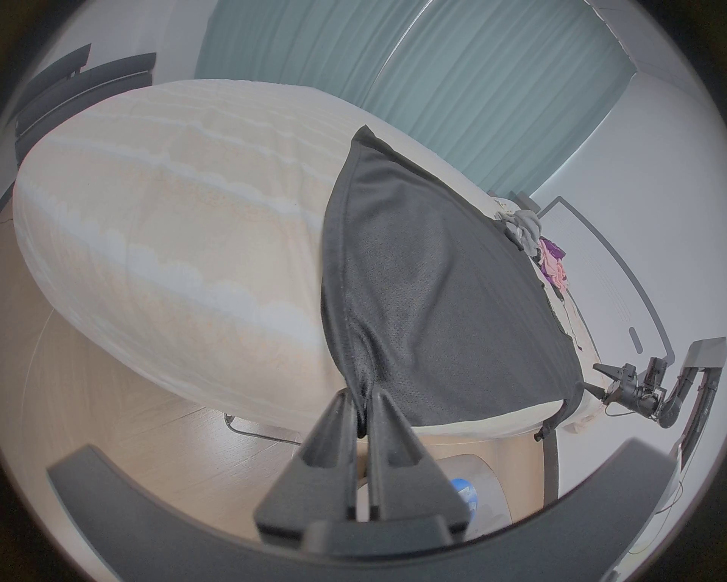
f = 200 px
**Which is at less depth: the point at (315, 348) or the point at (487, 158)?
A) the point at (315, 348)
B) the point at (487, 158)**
A)

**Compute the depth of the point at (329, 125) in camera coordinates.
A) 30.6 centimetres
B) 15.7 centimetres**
A)

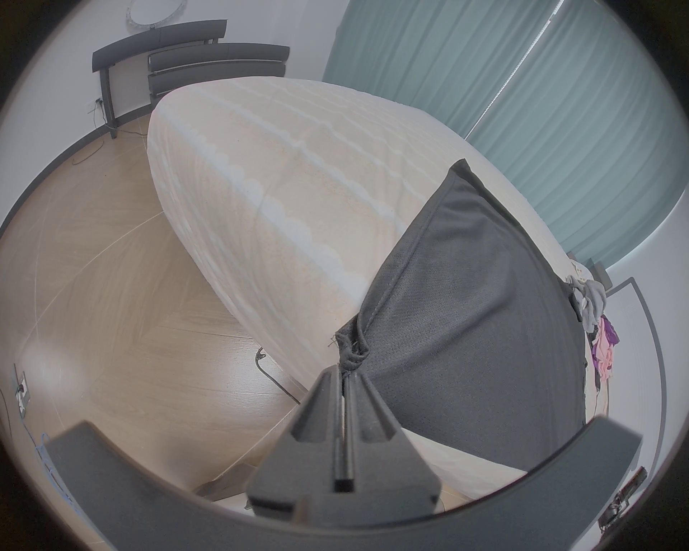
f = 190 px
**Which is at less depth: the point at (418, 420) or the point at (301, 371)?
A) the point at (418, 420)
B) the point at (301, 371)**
A)

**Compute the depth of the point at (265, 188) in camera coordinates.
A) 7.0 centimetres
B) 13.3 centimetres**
B)

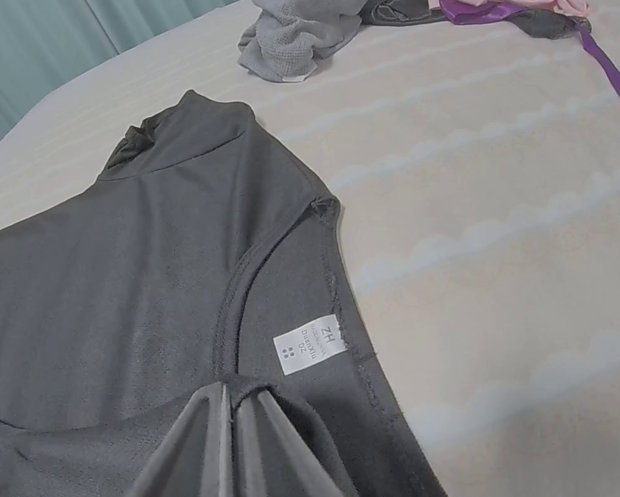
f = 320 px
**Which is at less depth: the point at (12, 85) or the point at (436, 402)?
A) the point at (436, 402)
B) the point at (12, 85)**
A)

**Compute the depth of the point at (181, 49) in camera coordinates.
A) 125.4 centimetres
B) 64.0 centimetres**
B)

